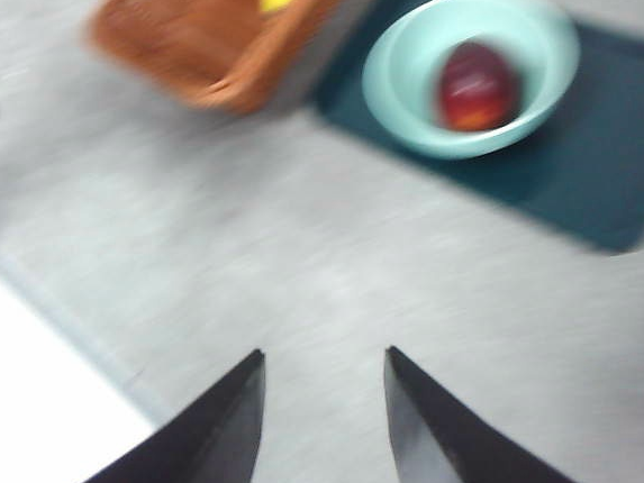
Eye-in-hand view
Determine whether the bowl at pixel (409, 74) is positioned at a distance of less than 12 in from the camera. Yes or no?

No

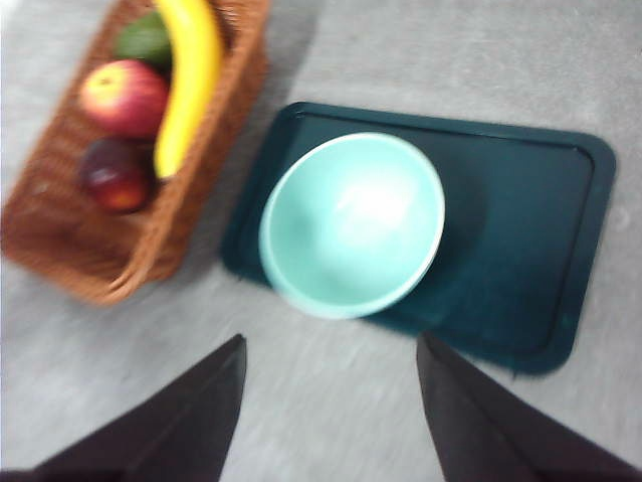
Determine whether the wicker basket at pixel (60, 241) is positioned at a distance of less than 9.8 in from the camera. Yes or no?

No

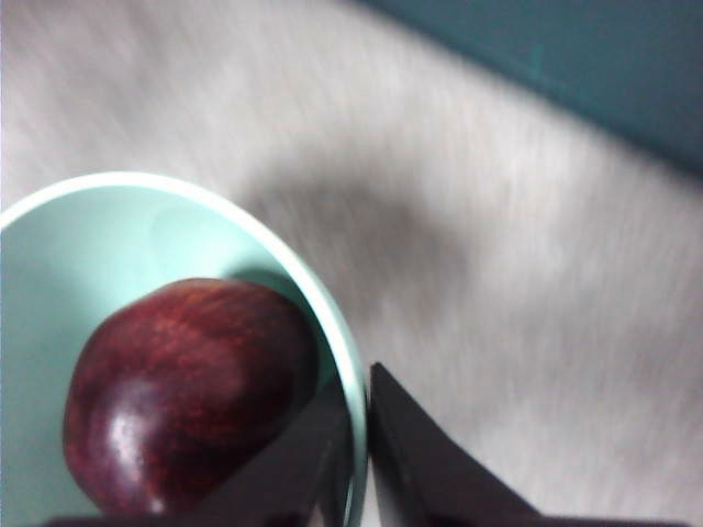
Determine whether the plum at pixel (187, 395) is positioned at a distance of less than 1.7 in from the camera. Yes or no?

No

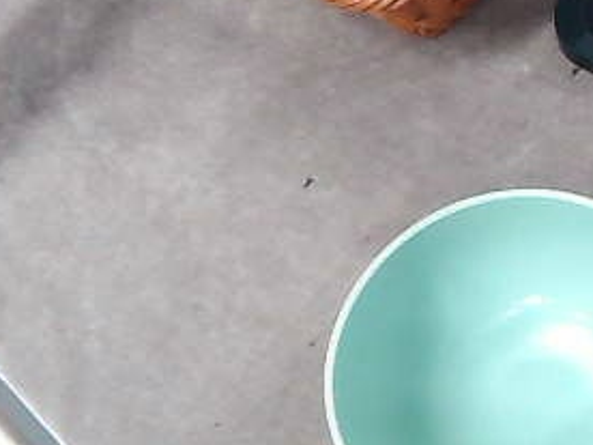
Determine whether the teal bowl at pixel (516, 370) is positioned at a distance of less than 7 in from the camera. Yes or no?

No

